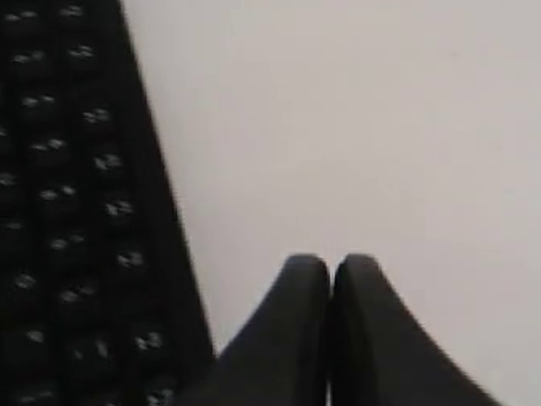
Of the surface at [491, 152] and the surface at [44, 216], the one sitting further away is the surface at [491, 152].
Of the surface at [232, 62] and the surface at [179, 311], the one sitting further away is the surface at [232, 62].
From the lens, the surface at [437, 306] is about 0.32 m away.
